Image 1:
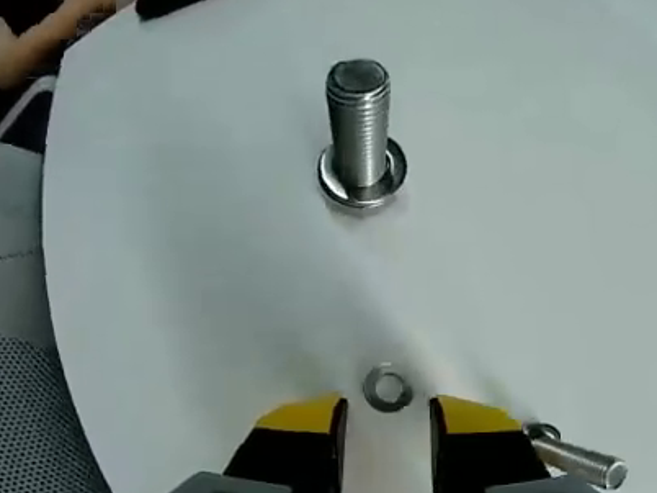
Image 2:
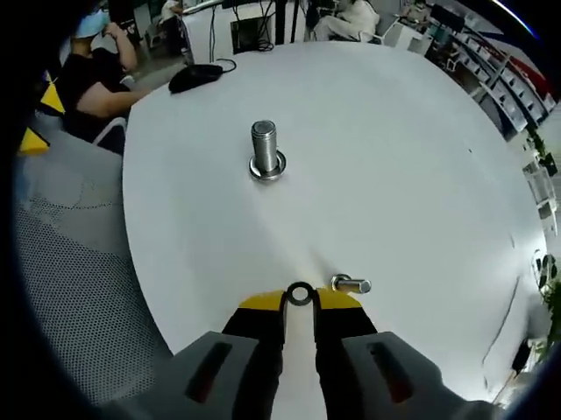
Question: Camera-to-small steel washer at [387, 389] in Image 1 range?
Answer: 12.3 cm

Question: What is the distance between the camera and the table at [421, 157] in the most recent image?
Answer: 21.6 cm

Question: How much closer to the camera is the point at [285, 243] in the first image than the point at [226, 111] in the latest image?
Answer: 8.3 cm

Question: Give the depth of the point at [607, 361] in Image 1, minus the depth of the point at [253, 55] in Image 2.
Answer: -20.0 cm

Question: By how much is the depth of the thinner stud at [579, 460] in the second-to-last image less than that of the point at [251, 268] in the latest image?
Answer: 8.9 cm

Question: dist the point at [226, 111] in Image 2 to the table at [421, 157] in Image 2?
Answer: 29.5 cm

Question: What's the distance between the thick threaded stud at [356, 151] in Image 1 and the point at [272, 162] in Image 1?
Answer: 6.3 cm

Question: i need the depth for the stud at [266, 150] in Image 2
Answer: 14.8 cm

